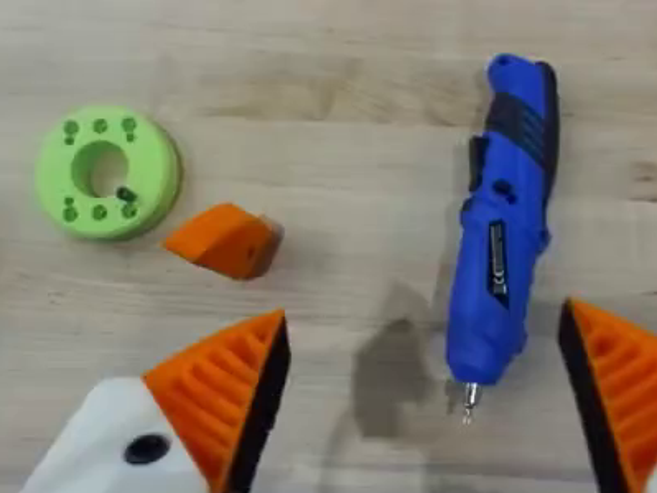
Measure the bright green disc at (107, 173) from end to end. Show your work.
True size ≈ 9.0 cm
Edge pixels: (37, 173), (178, 173)
Size in pixels = 178 - 37 = 141 px
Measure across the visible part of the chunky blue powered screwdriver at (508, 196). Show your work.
True size ≈ 19.9 cm
Edge pixels: (485, 385), (526, 59)
Size in pixels = sqrt((526 - 485)^2 + (385 - 59)^2) = 329 px
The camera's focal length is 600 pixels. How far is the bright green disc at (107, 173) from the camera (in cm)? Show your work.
Distance from the camera = focal length * true size / size in pixels = 600 * 9.0 / 141 = 38.3 cm
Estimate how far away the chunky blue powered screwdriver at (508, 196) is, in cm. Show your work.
Distance from the camera = focal length * true size / size in pixels = 600 * 19.9 / 329 = 36.3 cm
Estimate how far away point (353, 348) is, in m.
0.391
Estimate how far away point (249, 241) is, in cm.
35.9
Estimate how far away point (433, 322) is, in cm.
39.1
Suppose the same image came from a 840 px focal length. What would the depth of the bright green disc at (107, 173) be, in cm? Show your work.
Distance from the camera = focal length * true size / size in pixels = 840 * 9.0 / 141 = 53.6 cm
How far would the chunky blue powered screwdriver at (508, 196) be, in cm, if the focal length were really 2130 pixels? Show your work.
Distance from the camera = focal length * true size / size in pixels = 2130 * 19.9 / 329 = 128.8 cm
